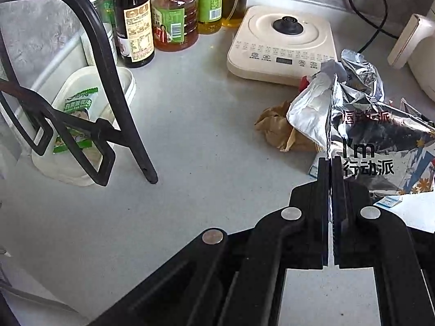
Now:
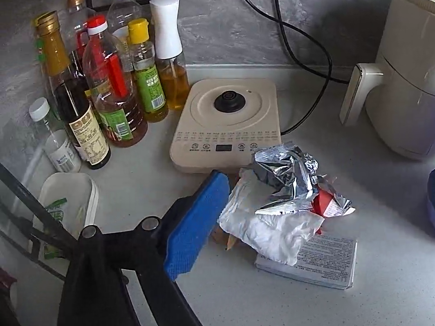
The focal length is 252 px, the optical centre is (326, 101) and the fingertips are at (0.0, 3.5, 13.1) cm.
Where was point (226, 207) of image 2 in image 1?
[297, 103]
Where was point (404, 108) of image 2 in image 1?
out of view
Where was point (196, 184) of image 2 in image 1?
[248, 91]
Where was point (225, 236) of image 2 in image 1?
[285, 136]
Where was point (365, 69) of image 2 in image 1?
[422, 19]
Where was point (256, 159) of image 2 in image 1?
[340, 58]
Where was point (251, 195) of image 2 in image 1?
[322, 97]
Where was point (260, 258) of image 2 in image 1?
[319, 159]
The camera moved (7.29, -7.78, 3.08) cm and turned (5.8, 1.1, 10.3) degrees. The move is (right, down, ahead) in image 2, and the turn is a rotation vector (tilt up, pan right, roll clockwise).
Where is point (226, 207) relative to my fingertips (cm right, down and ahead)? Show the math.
In image 1: (297, 103)
Lens distortion: too large to triangulate
Depth by eye ~ 22.2 cm
Right of the camera ~ -9.9 cm
Down from the camera ~ 10.7 cm
From the fingertips = (right, down, depth) - fingertips = (-9.9, 10.7, 22.2) - (0.0, 3.5, 13.1) = (-9.9, 7.2, 9.1) cm
Would the fingertips close on that exact spot? no
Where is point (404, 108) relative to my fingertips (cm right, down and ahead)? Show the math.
In image 1: out of view, so can't triangulate
Depth by eye ~ 37.1 cm
Right of the camera ~ 11.9 cm
Down from the camera ~ 1.1 cm
From the fingertips = (right, down, depth) - fingertips = (11.9, 1.1, 37.1) - (0.0, 3.5, 13.1) = (11.9, -2.4, 24.0) cm
Would the fingertips close on that exact spot? no
